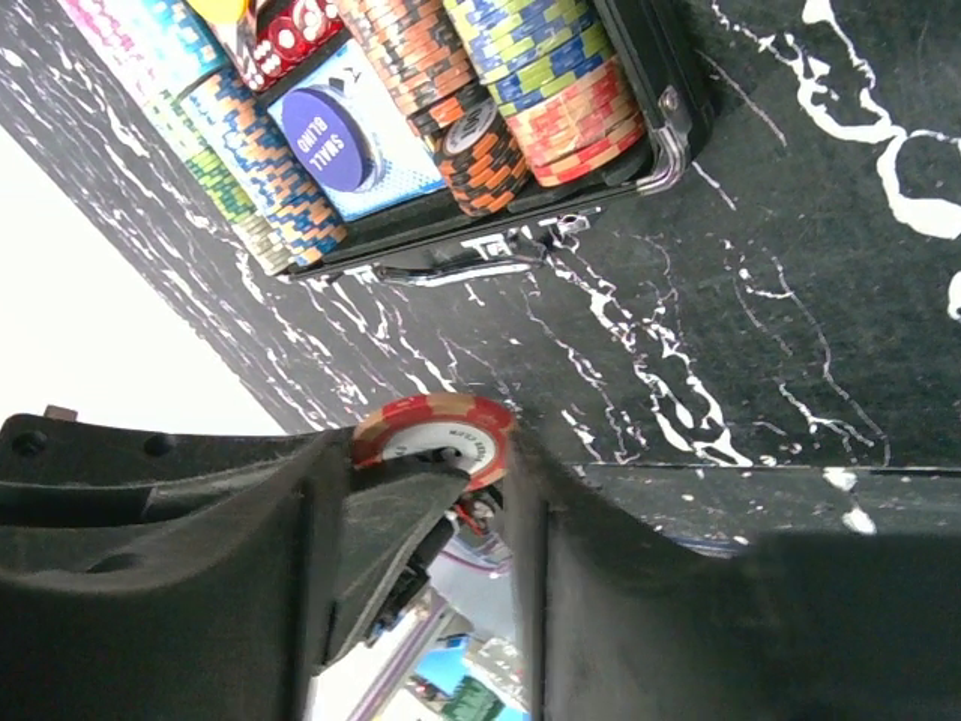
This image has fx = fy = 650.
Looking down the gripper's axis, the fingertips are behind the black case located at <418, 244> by 14.9 centimeters.
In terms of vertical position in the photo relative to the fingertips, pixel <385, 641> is further down.
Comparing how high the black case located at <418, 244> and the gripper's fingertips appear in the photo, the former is higher.
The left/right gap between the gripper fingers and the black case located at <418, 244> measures 0.8 centimeters to the left.
